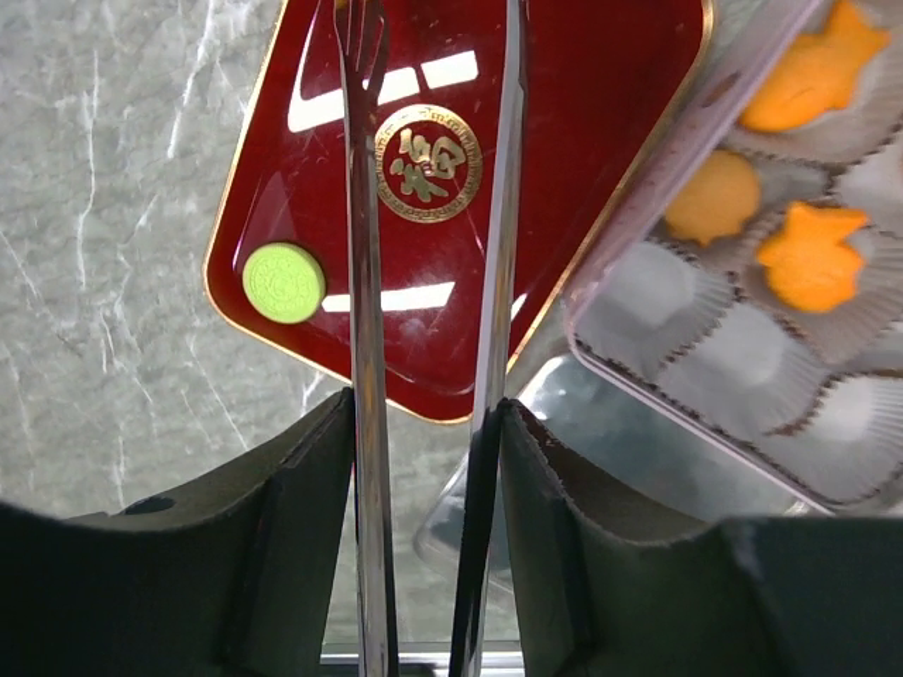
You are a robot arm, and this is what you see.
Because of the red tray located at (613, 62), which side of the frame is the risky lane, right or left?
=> right
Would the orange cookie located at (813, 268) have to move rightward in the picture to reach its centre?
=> no
